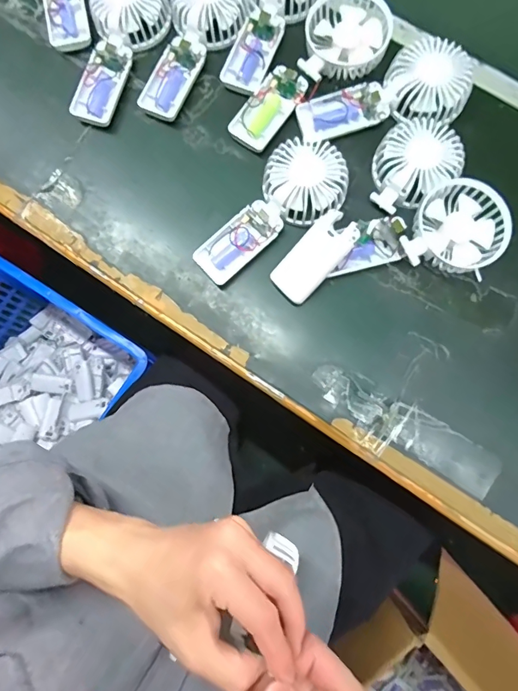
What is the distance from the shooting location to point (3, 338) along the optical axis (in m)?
1.042

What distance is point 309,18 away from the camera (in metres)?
0.457

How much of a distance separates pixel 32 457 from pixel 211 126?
382 millimetres

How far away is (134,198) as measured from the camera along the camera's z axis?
0.472m

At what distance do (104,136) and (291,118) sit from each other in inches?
8.36

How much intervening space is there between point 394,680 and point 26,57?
1168 millimetres

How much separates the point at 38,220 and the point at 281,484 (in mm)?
440

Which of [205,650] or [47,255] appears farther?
[47,255]

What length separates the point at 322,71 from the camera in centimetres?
45.7

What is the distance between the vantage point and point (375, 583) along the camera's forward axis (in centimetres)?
51.0

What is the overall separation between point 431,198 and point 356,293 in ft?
0.389

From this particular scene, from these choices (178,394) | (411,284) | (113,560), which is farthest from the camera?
(178,394)

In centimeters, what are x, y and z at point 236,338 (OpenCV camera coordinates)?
(-2.4, -0.8, 44.2)

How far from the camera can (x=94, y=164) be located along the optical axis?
477 millimetres

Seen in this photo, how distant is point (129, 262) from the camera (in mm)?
460

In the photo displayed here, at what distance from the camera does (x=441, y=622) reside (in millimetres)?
777

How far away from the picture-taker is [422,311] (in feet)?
1.420

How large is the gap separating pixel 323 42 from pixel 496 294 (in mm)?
329

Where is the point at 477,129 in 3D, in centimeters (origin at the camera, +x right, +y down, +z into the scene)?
(23.4, -23.1, 45.3)

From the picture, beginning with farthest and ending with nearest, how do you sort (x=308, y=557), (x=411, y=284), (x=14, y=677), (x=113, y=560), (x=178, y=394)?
(x=178, y=394) > (x=308, y=557) > (x=411, y=284) > (x=113, y=560) > (x=14, y=677)

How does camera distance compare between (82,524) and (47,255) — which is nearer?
(82,524)

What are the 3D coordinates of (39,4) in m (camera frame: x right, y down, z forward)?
(-0.259, -0.403, 0.500)

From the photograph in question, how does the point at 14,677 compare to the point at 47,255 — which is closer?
the point at 14,677
